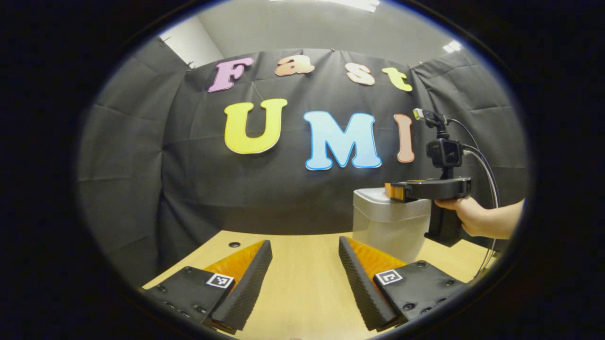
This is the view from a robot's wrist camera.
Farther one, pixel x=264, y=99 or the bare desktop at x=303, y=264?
pixel x=264, y=99
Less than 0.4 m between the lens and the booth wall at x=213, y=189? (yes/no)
no
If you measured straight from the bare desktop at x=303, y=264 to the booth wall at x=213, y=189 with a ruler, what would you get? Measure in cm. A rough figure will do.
63 cm
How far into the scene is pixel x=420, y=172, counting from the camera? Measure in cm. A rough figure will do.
79 cm
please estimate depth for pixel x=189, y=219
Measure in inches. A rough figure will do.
29 in
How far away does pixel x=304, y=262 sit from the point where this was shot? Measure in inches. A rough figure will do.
19 in
